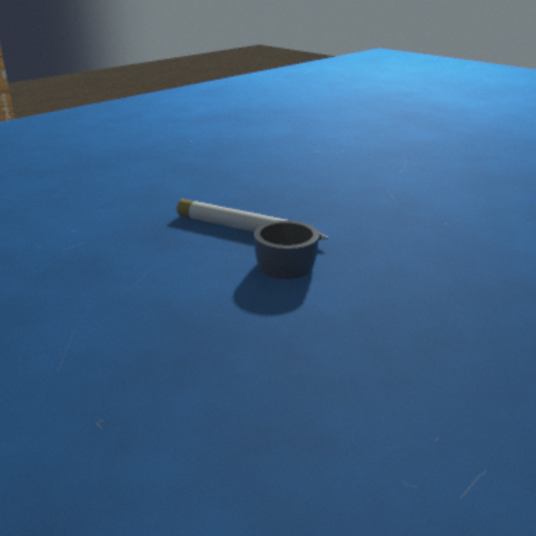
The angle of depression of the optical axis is 29 degrees.
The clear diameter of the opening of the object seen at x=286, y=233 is 2.7 cm.
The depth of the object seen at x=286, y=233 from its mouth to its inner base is 1.5 cm.
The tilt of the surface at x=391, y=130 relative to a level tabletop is 0 degrees.
